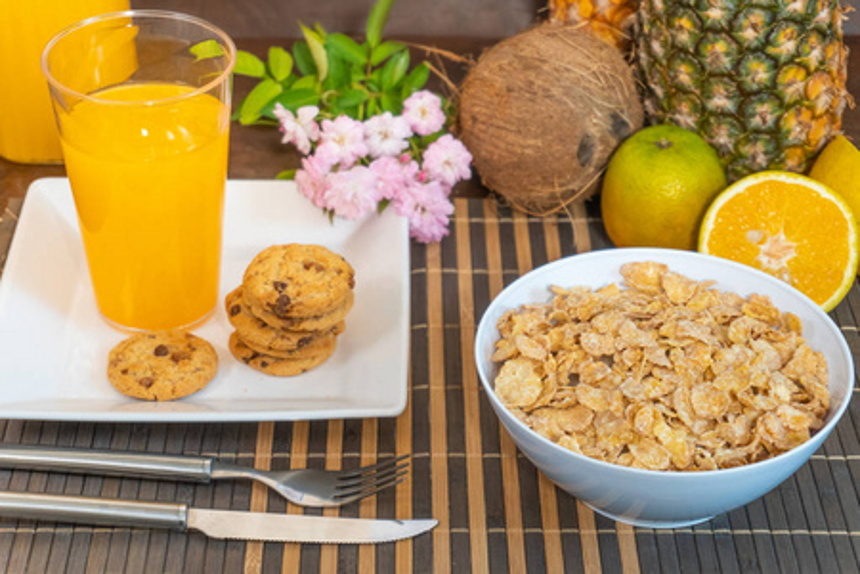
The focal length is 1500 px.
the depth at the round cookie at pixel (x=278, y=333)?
Around 0.683m.
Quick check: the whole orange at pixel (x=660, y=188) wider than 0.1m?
No
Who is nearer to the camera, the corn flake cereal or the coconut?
Pretty sure it's the corn flake cereal.
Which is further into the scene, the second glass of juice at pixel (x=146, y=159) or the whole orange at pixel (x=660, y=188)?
The whole orange lies farther out.
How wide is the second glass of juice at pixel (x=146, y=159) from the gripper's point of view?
It measures about 0.074m.
